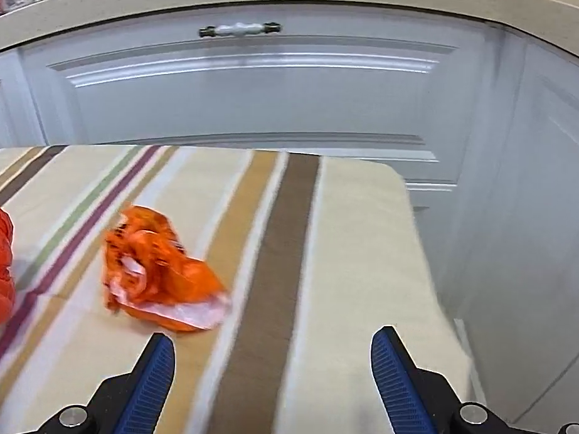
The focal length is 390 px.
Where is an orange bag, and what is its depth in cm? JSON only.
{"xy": [149, 278], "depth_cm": 18.0}
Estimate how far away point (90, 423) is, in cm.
7.1
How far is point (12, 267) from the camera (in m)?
0.238
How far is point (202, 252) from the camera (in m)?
0.243
